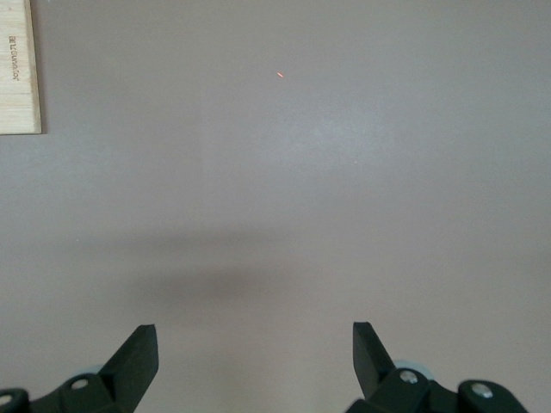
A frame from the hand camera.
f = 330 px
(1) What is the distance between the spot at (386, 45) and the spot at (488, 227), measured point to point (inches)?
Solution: about 14.2 in
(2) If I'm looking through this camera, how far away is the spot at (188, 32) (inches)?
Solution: about 21.9 in
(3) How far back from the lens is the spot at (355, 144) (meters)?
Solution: about 0.570 m
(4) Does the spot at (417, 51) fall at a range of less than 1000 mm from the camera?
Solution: yes
